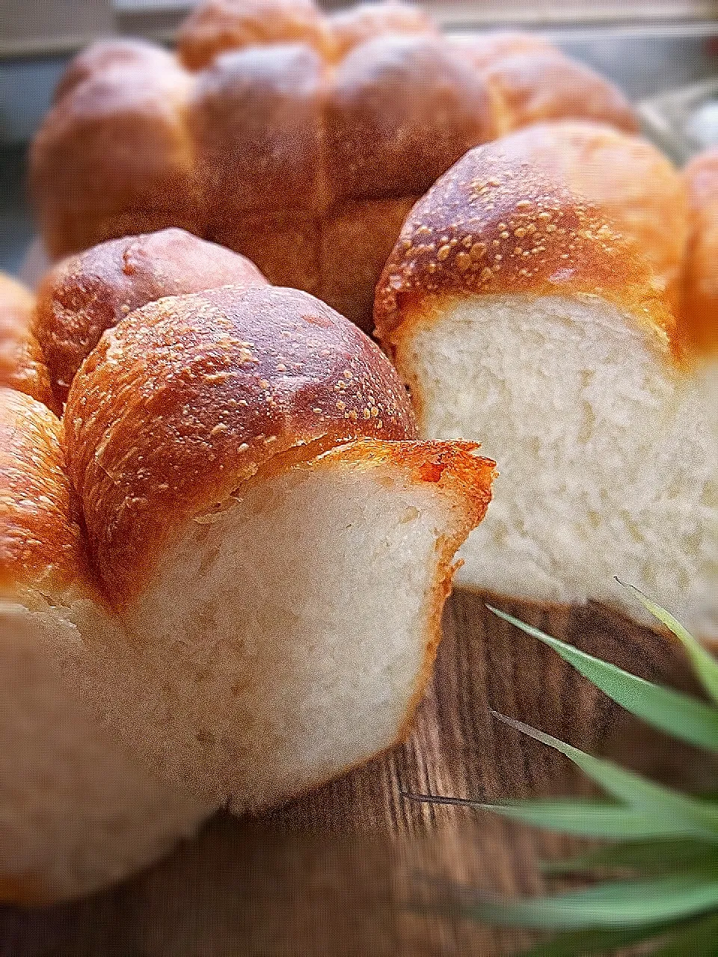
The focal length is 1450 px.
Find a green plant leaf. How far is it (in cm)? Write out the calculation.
Position in the image: (594, 819)
Opposite edges: (482, 806), (703, 833)
Apparent size = sqrt((703 - 482)**2 + (833 - 806)**2) = 223 px
Physical size ~ 4.0 cm
Distance from the camera = focal length * physical size / apparent size = 1450 * 4.0 / 223 = 26.0 cm
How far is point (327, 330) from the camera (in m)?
0.312
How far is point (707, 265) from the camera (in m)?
0.309
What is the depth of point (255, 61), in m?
0.342
